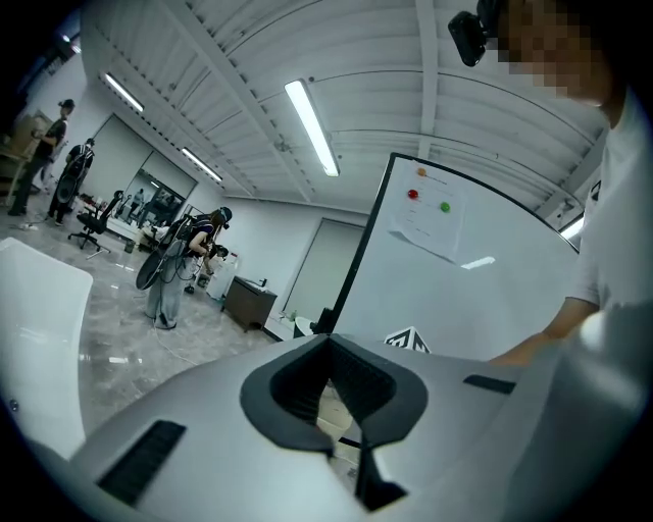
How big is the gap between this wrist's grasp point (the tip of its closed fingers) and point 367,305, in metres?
0.272

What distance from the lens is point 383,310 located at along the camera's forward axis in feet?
1.150

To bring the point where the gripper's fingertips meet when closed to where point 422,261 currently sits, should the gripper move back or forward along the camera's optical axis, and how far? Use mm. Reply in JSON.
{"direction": "forward", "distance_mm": 251}

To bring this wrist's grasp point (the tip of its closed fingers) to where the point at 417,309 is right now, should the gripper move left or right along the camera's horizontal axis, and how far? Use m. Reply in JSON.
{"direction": "right", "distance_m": 0.210}

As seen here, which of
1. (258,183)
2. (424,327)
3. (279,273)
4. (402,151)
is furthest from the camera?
(258,183)

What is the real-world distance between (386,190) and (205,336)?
254.0 centimetres

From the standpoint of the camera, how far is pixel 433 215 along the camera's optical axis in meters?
0.386

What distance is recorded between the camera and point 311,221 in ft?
10.680

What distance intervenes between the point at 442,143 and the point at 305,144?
1755mm

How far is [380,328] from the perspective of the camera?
0.340 metres

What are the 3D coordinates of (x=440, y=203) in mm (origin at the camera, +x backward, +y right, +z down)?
(-391, 342, -176)

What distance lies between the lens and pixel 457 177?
40.2 cm

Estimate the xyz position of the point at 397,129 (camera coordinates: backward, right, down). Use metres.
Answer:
(-1.239, 0.730, -1.377)

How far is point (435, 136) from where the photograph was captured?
990mm

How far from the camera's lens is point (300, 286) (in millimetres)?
2895

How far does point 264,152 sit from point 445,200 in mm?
3027

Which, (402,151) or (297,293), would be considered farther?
(297,293)

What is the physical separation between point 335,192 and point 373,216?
104.84 inches

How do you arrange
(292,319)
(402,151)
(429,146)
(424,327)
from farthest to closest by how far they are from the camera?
1. (292,319)
2. (402,151)
3. (429,146)
4. (424,327)

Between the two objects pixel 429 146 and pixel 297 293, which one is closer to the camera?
pixel 429 146

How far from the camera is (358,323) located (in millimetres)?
353

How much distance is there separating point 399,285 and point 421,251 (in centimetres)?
11.3

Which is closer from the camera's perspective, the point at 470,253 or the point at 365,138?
the point at 470,253

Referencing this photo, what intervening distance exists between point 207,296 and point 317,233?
2897 millimetres

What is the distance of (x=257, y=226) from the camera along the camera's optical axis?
3607 mm

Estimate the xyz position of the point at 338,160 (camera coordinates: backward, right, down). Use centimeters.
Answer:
(-201.5, 15.7, -147.6)

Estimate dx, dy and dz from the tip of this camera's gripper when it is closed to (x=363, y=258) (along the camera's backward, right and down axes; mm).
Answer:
(-284, 86, -61)
